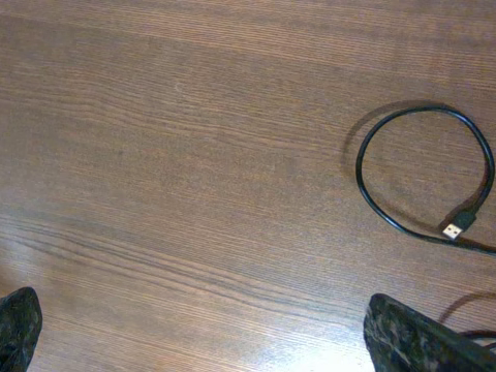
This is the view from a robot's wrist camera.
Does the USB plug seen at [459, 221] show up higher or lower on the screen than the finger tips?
Higher
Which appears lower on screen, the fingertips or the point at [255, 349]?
The point at [255, 349]
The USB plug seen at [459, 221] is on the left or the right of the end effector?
Right
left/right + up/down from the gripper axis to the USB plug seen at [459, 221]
Right: 26.0 cm; down: 10.5 cm
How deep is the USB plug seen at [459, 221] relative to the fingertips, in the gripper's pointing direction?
22.6 cm
